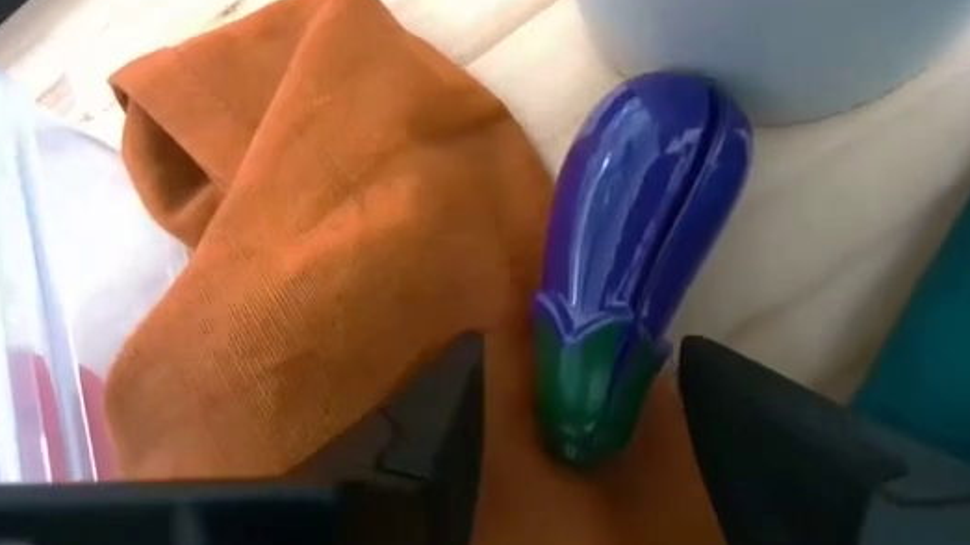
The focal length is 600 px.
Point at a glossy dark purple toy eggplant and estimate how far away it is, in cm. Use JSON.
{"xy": [655, 167], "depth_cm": 9.9}
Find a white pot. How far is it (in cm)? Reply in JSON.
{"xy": [807, 8], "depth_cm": 9.0}
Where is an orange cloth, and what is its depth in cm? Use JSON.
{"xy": [336, 169], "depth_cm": 11.3}
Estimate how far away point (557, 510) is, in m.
0.097
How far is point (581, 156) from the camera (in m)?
0.106
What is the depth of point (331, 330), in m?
0.099
